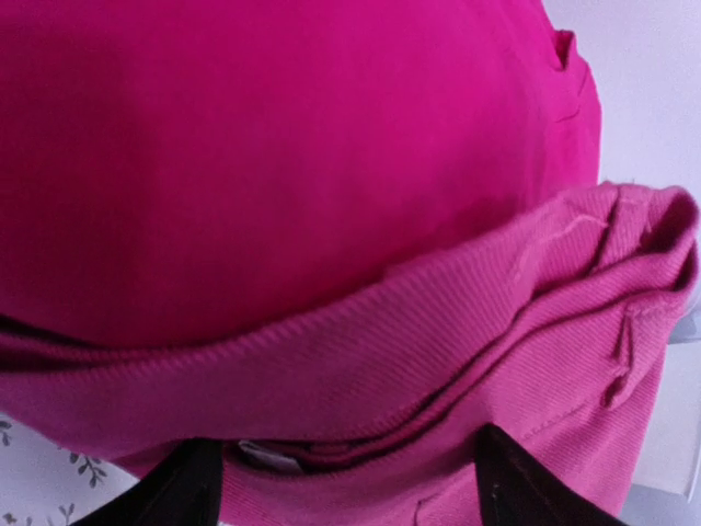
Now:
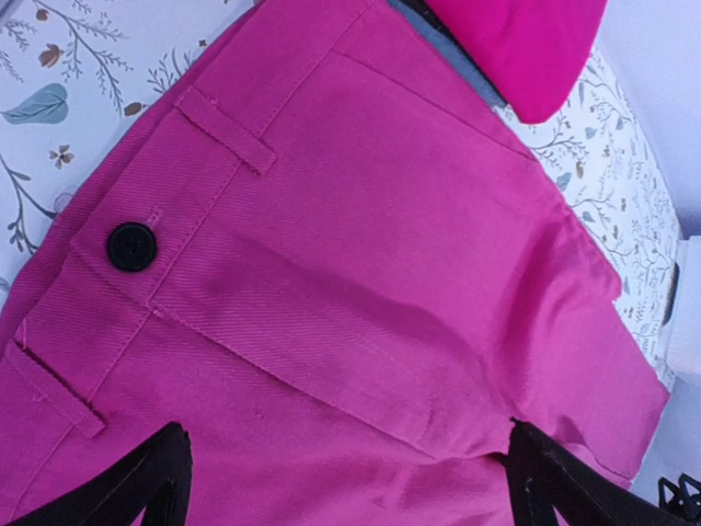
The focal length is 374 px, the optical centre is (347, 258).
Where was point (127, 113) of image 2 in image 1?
out of view
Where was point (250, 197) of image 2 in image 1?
out of view
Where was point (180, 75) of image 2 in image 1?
out of view
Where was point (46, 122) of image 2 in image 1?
out of view
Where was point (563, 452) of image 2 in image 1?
on the gripper
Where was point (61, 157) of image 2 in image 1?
out of view
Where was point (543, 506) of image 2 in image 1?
on the gripper
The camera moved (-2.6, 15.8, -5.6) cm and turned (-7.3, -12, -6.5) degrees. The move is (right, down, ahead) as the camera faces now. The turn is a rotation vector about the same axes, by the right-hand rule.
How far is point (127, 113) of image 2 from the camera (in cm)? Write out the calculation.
In image 1: out of view, so can't triangulate
Depth: about 13.5 cm
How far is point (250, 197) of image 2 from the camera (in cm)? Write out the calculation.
In image 1: out of view, so can't triangulate
Depth: about 15.8 cm
